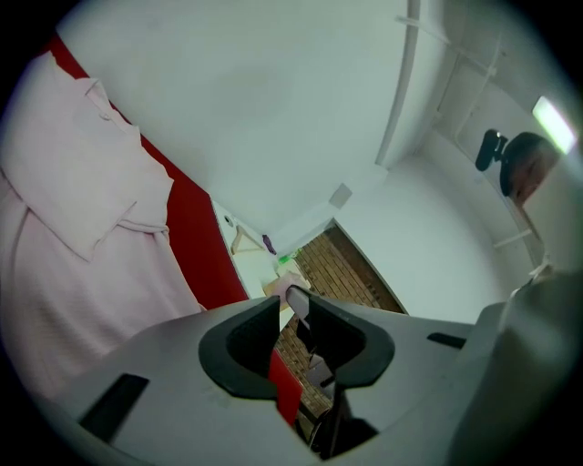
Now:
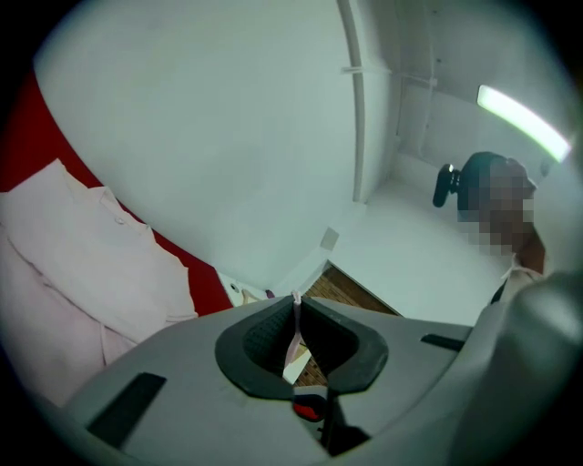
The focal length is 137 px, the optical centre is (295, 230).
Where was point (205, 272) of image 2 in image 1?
[198, 197]
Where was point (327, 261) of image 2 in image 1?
[332, 220]
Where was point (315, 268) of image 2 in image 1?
[318, 224]
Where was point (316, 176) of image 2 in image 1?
[344, 115]
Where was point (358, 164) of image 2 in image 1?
[391, 122]
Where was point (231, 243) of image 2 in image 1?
[233, 168]
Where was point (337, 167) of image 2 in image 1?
[369, 116]
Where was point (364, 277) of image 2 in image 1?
[367, 244]
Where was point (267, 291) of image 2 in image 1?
[264, 236]
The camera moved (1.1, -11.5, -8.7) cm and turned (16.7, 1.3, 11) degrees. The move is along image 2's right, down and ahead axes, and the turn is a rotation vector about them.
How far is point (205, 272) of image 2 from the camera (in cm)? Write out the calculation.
In image 1: (198, 197)
Lens distortion: too large to triangulate
Estimated depth ≈ 52.8 cm
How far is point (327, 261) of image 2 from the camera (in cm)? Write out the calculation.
In image 1: (332, 220)
Lens distortion: small
With the camera's turn undone = (332, 220) rotated by (-16.7, -1.3, -11) degrees = (330, 253)
Disparity in y = 253 - 261 = -8 px, too small to triangulate
Estimated depth ≈ 142.2 cm
